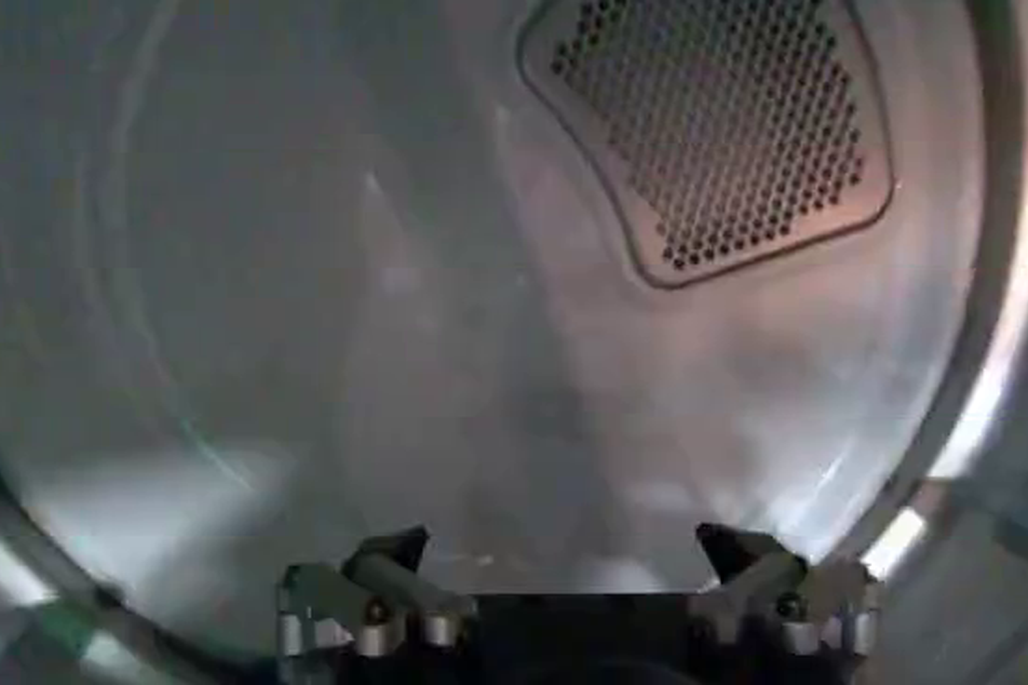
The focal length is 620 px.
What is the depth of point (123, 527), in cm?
36.1
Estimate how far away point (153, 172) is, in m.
0.346
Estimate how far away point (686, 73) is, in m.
0.338
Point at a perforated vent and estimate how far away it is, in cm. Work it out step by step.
Pixel: (714, 129)
Edge pixels: (586, 154), (872, 60)
Size in pixels = √((872 - 586)² + (154 - 60)²) = 301 px
True size ≈ 16.6 cm
Distance = focal length · true size / size in pixels = 620 · 16.6 / 301 = 34.2 cm
